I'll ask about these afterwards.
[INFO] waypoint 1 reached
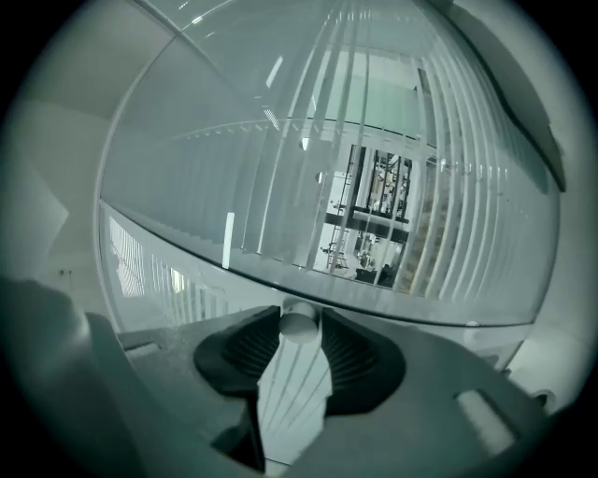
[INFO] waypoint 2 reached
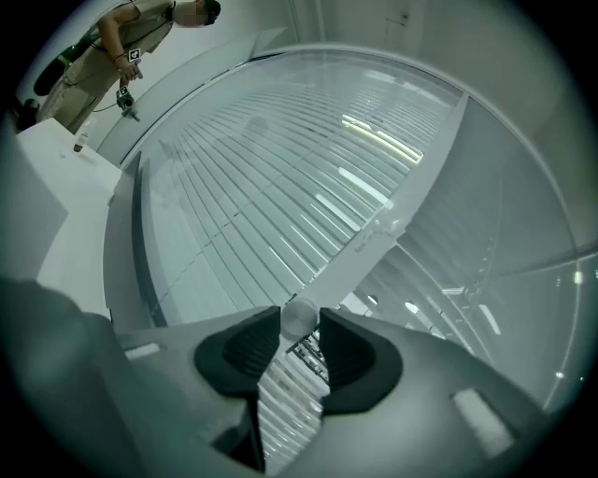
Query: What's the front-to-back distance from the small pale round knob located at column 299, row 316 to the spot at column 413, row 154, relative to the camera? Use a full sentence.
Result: The front-to-back separation from the small pale round knob located at column 299, row 316 back to the spot at column 413, row 154 is 6.4 cm.
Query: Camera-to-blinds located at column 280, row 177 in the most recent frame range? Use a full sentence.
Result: In camera coordinates, the blinds located at column 280, row 177 in the most recent frame has a depth of 21.3 cm.
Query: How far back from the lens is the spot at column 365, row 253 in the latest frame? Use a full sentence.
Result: The camera is separated from the spot at column 365, row 253 in the latest frame by 13.1 cm.
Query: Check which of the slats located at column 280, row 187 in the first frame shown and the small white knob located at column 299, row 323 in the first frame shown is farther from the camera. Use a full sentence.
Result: Depth comparison of the slats located at column 280, row 187 in the first frame shown and the small white knob located at column 299, row 323 in the first frame shown: the farther is the slats.
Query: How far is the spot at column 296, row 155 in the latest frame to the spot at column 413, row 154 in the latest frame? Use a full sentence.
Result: Between the spot at column 296, row 155 in the latest frame and the spot at column 413, row 154 in the latest frame, the distance is 20.1 cm.
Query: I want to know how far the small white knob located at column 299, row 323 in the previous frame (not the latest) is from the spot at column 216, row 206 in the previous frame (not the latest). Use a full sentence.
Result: Taking depth into account, the small white knob located at column 299, row 323 in the previous frame (not the latest) and the spot at column 216, row 206 in the previous frame (not the latest) are 15.5 cm apart.
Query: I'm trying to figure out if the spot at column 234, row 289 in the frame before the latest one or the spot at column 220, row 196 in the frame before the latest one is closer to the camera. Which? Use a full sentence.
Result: Of the two, the spot at column 234, row 289 in the frame before the latest one and the spot at column 220, row 196 in the frame before the latest one, the one nearest the camera is the spot at column 234, row 289 in the frame before the latest one.
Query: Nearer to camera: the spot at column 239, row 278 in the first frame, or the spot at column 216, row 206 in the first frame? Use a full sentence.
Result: Between the spot at column 239, row 278 in the first frame and the spot at column 216, row 206 in the first frame, the one closer to the camera is the spot at column 239, row 278 in the first frame.
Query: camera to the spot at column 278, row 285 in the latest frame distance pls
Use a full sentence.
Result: The spot at column 278, row 285 in the latest frame is at a depth of 16.8 cm.
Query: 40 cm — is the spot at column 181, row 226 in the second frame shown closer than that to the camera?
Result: Yes.
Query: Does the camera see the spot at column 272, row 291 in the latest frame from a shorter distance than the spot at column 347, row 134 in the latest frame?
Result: Yes.
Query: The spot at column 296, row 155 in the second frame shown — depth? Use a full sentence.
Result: Measured from the camera, the spot at column 296, row 155 in the second frame shown is 21.9 cm away.
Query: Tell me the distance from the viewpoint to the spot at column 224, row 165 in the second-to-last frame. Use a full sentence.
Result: The spot at column 224, row 165 in the second-to-last frame has a depth from the camera of 14.7 cm.
